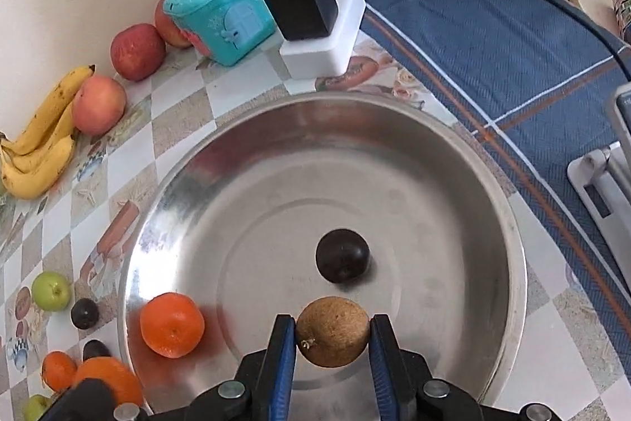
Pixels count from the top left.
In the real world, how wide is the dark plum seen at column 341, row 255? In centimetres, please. 2.9
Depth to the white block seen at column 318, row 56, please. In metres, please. 0.236
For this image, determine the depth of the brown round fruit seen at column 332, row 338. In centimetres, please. 11.2
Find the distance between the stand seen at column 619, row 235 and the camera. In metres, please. 0.143
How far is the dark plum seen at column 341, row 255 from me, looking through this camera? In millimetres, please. 170
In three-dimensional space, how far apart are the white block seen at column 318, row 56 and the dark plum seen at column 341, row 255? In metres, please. 0.161
